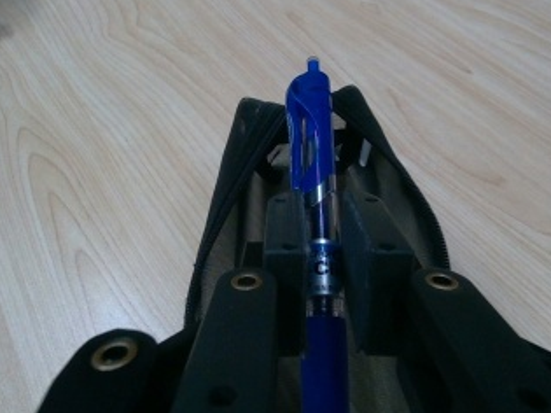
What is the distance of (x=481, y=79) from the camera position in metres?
0.265

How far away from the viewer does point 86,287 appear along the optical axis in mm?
209

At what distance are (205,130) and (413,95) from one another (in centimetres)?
14.6

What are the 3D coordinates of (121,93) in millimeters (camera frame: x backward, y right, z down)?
(-282, -113, -83)

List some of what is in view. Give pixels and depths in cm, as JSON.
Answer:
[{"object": "blue pen", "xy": [310, 128], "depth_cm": 12.4}, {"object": "pencil case", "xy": [223, 184], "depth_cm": 15.4}]

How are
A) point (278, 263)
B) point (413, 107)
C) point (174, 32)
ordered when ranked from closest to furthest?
point (278, 263)
point (413, 107)
point (174, 32)

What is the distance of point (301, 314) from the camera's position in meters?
0.079

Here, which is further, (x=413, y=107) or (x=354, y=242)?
(x=413, y=107)

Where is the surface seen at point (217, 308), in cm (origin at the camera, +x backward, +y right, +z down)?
(-6.5, -1.0, 1.8)

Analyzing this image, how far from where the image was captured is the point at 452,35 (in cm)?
28.9

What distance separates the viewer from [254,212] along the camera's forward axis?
222 millimetres

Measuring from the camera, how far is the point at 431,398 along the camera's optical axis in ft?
0.204

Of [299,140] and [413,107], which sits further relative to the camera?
[413,107]

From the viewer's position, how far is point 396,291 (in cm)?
7.5

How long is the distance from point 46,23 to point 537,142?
0.397 metres

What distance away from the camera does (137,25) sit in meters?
0.322

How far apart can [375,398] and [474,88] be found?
21.4 centimetres

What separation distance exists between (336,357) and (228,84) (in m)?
0.232
